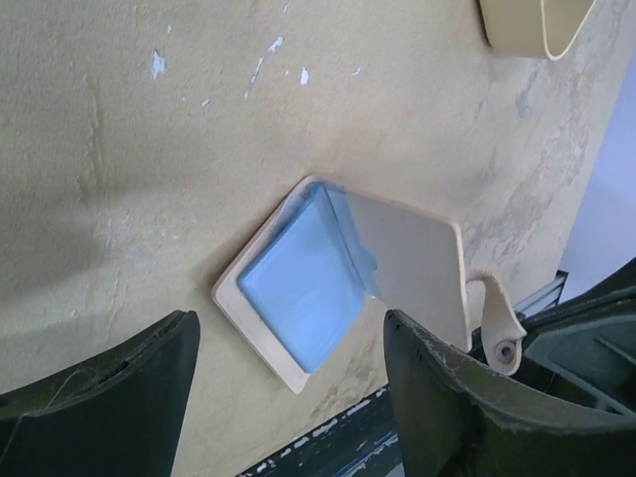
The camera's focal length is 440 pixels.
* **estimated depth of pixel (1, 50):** 12.0 cm
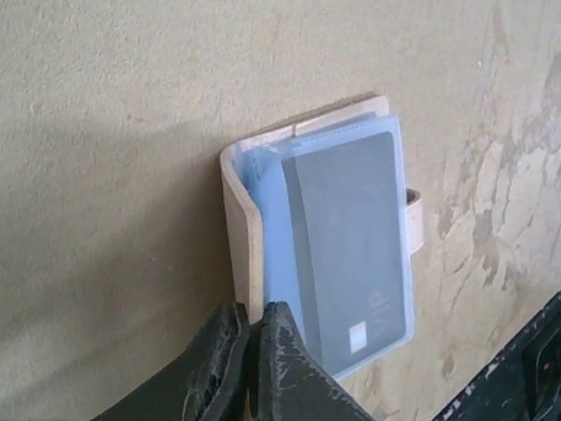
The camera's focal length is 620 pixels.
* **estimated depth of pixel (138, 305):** 17.6 cm
